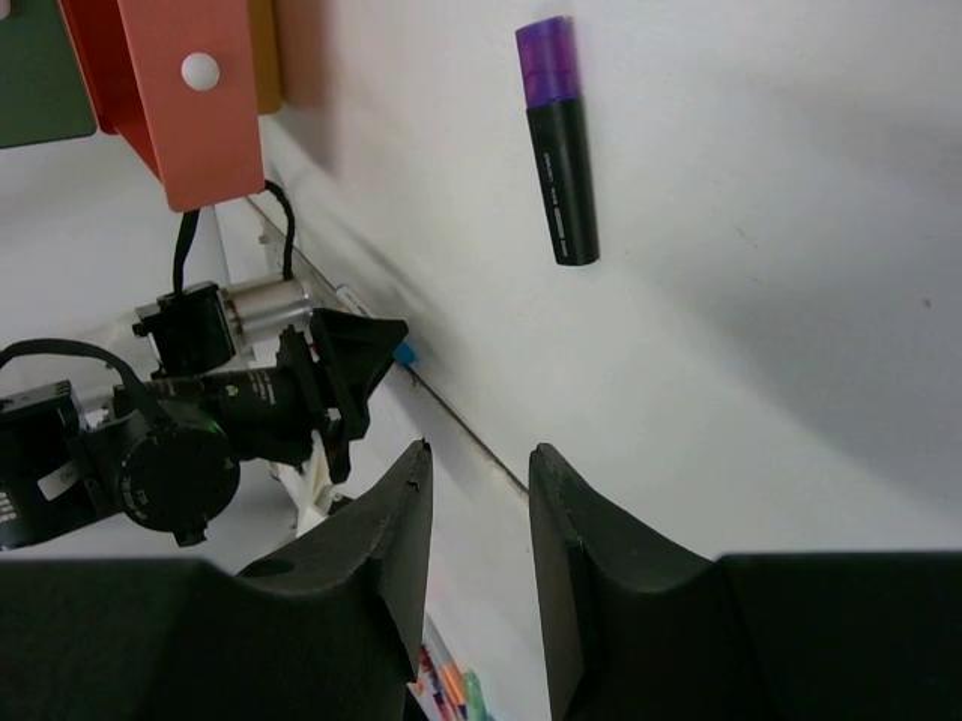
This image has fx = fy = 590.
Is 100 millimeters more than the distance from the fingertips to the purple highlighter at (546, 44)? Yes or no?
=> No
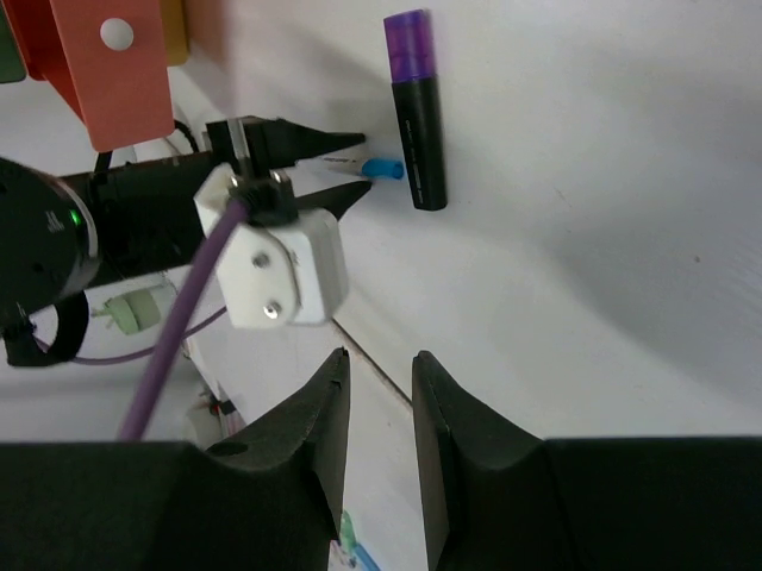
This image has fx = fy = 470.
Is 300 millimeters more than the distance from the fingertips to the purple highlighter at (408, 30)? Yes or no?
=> Yes
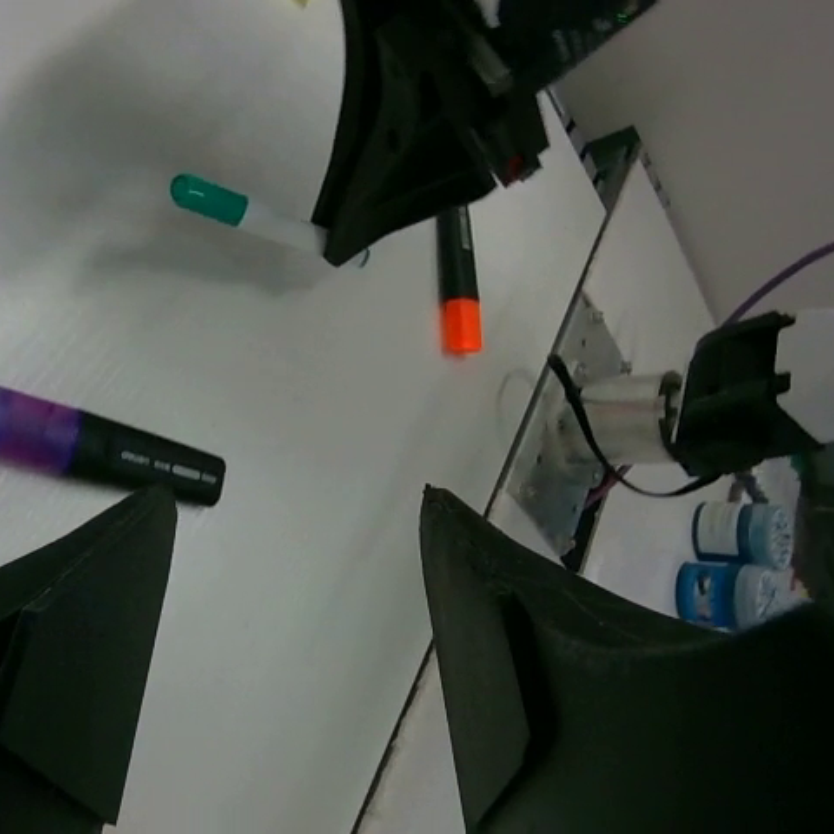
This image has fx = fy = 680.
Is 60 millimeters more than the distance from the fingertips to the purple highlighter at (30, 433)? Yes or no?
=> No
